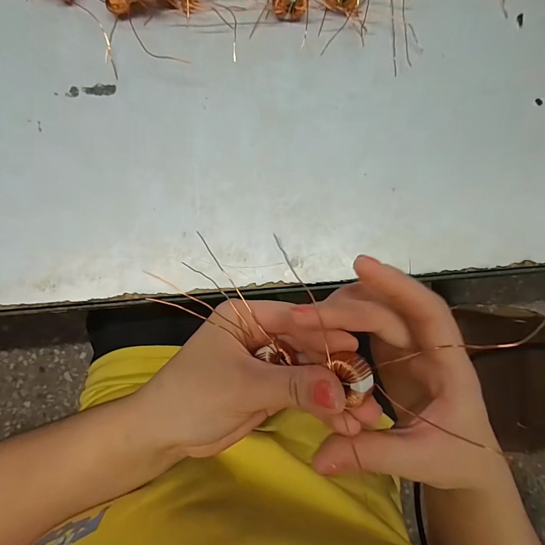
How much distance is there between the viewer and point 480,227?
0.25 metres

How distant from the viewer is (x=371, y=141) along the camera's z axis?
24.6 centimetres

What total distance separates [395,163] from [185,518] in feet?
0.87

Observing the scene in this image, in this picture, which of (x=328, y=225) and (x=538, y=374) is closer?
(x=328, y=225)

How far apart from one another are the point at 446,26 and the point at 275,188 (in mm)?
193

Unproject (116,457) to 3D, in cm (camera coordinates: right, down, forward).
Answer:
(-8.2, 9.7, 17.5)

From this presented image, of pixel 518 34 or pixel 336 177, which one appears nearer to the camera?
pixel 336 177

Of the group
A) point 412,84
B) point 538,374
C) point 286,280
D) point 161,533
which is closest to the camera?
point 161,533

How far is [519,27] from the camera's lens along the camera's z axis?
0.27 metres

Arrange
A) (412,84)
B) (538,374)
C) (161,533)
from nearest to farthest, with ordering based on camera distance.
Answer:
(161,533) → (412,84) → (538,374)

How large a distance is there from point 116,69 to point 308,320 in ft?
0.73

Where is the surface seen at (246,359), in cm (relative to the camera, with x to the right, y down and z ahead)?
(-1.4, 4.6, 17.5)

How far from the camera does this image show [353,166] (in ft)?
0.79

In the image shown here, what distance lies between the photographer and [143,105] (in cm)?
23.2

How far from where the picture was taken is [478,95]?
10.14 inches

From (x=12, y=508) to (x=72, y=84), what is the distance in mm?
269

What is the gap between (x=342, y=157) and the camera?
0.24 m

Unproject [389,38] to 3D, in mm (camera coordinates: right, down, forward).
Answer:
(90, -181, 251)

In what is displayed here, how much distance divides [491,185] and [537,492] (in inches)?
45.44

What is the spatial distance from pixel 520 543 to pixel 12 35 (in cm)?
48.0

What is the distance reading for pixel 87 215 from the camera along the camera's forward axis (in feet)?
0.73

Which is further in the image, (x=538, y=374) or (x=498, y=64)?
(x=538, y=374)

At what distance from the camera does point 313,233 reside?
234 millimetres
